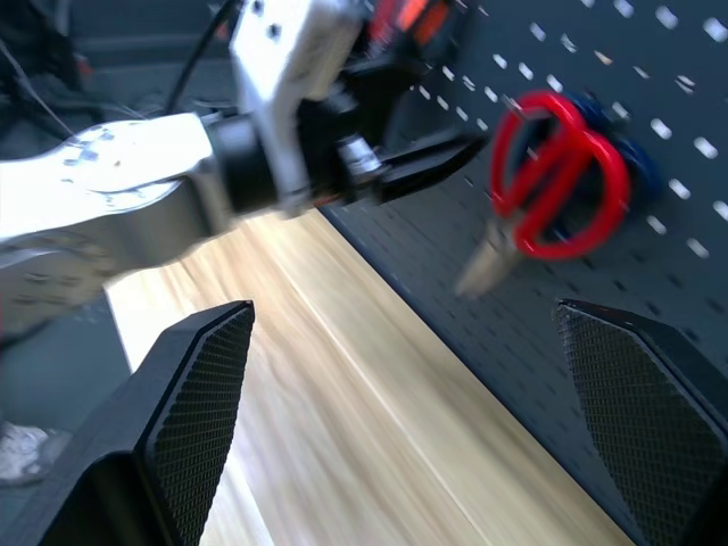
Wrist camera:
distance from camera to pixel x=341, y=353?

463 mm

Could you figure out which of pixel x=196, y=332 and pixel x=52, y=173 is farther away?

pixel x=52, y=173

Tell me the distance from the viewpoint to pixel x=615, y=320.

84 mm

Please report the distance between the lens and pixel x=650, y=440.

72 mm

